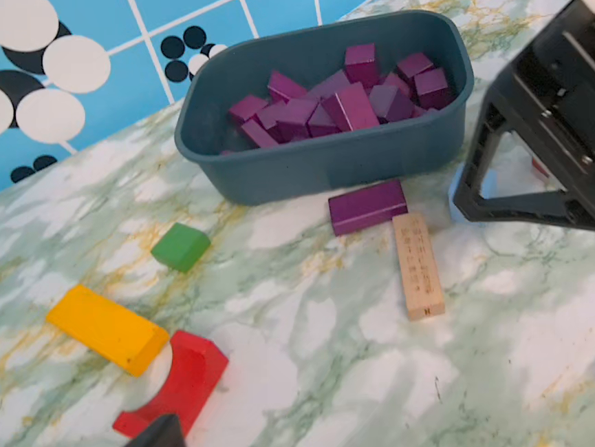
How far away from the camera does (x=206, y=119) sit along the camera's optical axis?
1.452 feet

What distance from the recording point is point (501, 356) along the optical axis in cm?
27.3

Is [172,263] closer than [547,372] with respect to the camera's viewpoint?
No

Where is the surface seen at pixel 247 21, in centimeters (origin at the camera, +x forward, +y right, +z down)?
(56.0, -5.5, -22.8)

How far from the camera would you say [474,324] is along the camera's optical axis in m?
0.290

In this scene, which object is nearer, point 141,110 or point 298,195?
point 298,195

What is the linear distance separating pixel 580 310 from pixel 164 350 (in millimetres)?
280

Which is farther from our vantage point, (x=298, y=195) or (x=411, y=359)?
(x=298, y=195)

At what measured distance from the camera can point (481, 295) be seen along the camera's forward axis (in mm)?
300

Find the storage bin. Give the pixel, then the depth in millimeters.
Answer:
(333, 163), 362 millimeters

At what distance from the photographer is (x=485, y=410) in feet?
0.850

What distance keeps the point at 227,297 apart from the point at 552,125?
0.273m

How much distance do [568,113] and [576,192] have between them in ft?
0.084

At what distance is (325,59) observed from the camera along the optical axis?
1.515ft

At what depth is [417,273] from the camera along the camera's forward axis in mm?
310

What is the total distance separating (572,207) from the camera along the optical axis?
0.520 feet

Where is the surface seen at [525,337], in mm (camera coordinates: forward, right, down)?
(274, 144, 67)

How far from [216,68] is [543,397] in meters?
0.379
